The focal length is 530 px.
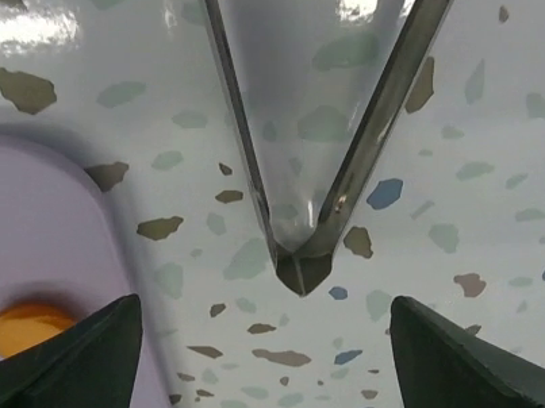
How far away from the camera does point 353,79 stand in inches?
7.07

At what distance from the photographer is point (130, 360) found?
13.5 centimetres

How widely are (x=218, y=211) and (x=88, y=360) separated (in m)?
0.110

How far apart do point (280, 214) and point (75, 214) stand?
7.8 cm

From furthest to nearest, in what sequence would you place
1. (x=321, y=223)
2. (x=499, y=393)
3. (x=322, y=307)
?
1. (x=322, y=307)
2. (x=321, y=223)
3. (x=499, y=393)

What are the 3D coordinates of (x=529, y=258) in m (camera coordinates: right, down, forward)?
(0.115, 0.025, 0.237)

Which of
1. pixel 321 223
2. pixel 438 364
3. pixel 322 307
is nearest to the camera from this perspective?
pixel 438 364

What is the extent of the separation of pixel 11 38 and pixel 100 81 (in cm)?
2.8

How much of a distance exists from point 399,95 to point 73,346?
0.133 m

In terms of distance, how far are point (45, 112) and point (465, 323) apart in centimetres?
21.2

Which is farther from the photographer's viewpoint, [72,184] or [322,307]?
[322,307]

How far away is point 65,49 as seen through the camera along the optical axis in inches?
6.55

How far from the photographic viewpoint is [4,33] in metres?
0.162

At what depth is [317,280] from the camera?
0.768 ft

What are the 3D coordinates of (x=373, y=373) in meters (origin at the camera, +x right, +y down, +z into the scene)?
(0.055, 0.092, 0.283)

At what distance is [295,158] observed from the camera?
0.645ft

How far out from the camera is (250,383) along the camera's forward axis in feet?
0.919

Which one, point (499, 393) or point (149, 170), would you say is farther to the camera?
point (149, 170)

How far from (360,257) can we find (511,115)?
0.267 feet

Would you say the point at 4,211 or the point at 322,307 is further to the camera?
the point at 322,307

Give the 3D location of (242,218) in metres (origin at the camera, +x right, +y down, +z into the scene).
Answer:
(-0.012, 0.006, 0.211)

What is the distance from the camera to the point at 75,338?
0.350 ft

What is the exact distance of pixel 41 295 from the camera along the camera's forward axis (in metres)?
0.223
